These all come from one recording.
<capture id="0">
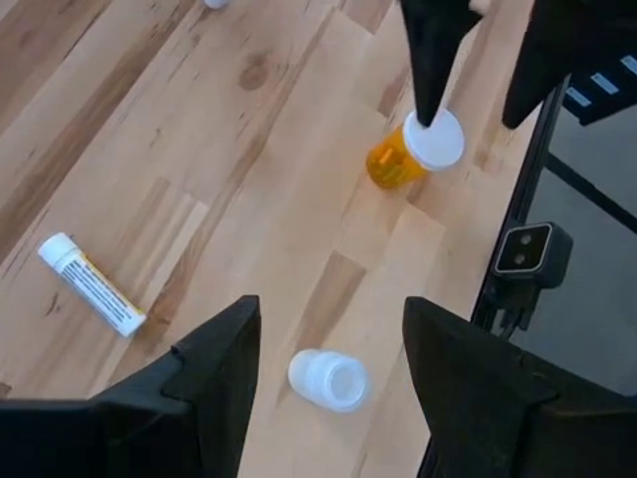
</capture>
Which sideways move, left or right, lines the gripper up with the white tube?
Left

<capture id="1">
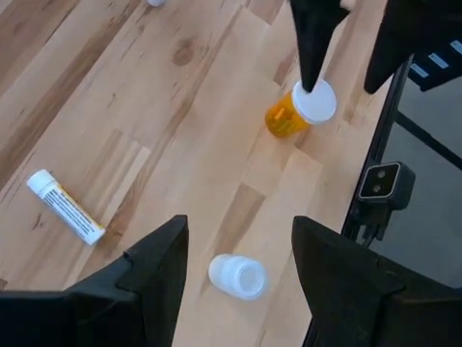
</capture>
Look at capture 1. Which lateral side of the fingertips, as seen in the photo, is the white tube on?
Left

